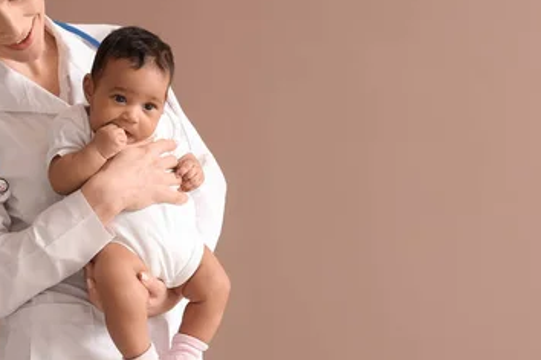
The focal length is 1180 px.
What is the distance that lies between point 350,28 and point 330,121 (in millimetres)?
310

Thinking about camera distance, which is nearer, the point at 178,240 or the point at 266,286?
the point at 178,240

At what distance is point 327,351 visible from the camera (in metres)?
3.97

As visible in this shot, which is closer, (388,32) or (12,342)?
(12,342)

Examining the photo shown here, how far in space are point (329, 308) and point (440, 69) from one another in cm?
87

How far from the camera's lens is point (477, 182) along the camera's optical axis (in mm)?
3865

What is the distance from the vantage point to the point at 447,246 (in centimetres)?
389

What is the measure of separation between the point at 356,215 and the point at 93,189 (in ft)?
6.68

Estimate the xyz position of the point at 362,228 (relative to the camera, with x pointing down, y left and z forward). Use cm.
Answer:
(16, -30, 390)

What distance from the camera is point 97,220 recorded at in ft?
6.35

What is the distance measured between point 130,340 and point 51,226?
23 centimetres

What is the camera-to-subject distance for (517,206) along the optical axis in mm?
3866

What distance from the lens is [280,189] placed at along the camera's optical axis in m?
3.91

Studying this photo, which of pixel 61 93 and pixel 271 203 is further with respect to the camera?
pixel 271 203

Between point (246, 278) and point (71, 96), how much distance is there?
1.84m

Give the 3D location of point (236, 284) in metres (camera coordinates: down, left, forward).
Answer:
(0.35, 0.11, 3.95)

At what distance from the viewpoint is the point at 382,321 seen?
3.94 m

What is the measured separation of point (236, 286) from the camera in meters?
3.95

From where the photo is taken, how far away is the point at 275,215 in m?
3.91

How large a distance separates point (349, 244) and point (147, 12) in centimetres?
102

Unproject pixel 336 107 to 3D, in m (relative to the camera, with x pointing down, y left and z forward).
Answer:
(-0.24, -0.22, 3.87)
